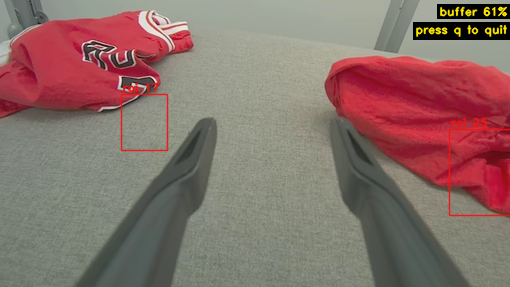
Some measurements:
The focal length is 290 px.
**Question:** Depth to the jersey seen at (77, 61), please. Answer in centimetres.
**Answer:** ~25.9 centimetres

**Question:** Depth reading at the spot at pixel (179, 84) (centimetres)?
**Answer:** ~32.6 centimetres

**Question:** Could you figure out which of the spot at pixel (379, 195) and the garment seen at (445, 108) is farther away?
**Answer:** the garment seen at (445, 108)

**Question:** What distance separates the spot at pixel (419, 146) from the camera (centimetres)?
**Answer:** ~24.4 centimetres

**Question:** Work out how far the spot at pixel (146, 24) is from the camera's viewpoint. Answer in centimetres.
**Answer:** ~37.5 centimetres

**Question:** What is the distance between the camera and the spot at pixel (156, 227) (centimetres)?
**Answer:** ~6.8 centimetres

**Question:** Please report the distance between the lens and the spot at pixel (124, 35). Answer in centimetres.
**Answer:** ~34.9 centimetres

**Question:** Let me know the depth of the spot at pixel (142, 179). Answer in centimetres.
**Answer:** ~23.0 centimetres

